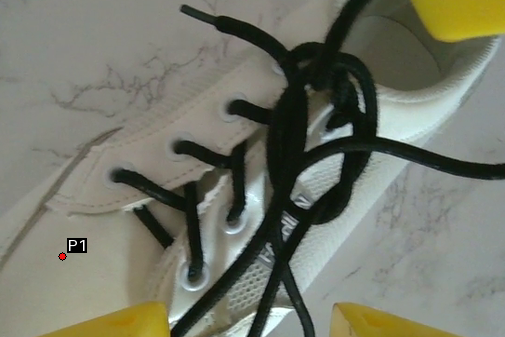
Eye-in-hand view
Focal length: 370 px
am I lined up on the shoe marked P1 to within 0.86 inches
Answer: no
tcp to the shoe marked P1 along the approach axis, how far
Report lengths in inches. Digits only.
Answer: 0.4
